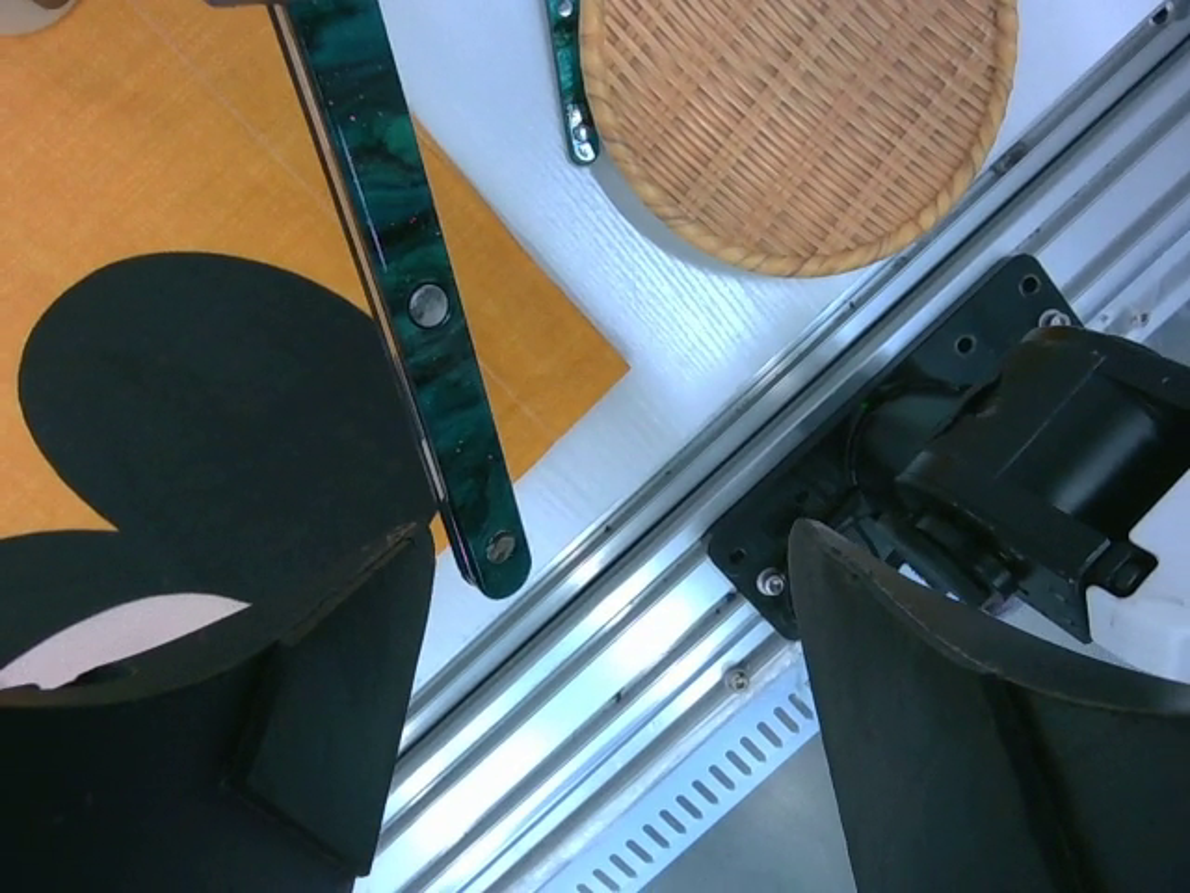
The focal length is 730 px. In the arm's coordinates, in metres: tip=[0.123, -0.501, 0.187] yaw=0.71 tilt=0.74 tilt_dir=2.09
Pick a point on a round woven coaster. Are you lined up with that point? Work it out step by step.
Round woven coaster: pixel (800, 138)
Going straight down, the gripper lands at: (549, 438)
Gap right in the image ≈ 0.105 m
Gap up in the image ≈ 0.124 m
Image right, in the arm's axes = (cos(yaw), sin(yaw)) = (cos(0.71), sin(0.71)) = (0.758, 0.652)
Image up, in the arm's axes = (-sin(yaw), cos(yaw)) = (-0.652, 0.758)
Move = gap right × image right + gap up × image up = 0.105 × (0.758, 0.652) + 0.124 × (-0.652, 0.758) = (-0.001, 0.162) m
Target = tip + move = (0.123, -0.501) + (-0.001, 0.162) = (0.122, -0.339) m
Distance to move = √((-0.001)² + 0.162²) = 0.162 m
Lined up (within 0.02 m)? 0.162 ≥ 0.02, so no
